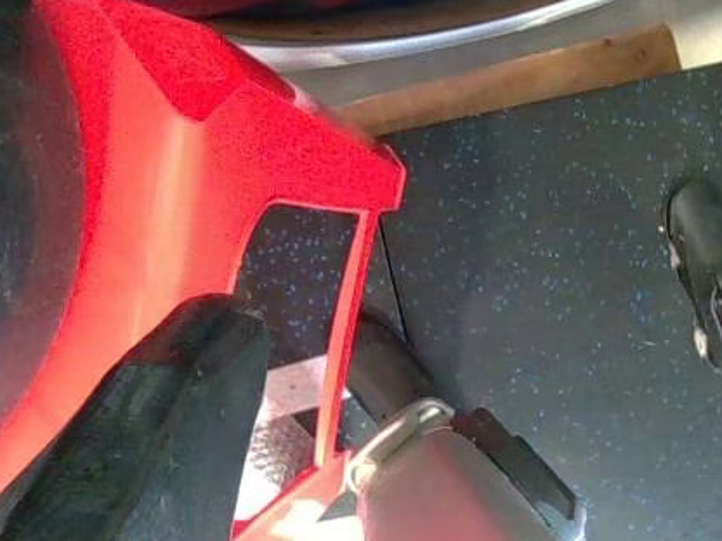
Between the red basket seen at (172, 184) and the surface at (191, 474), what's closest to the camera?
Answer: The surface at (191, 474).
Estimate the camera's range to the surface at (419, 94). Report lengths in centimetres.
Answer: About 71.6 centimetres.
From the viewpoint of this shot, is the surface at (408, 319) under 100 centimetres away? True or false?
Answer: True.
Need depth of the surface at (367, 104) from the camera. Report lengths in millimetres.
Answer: About 723 millimetres.
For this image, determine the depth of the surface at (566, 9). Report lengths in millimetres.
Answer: About 602 millimetres.
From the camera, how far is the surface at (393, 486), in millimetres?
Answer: About 286 millimetres.
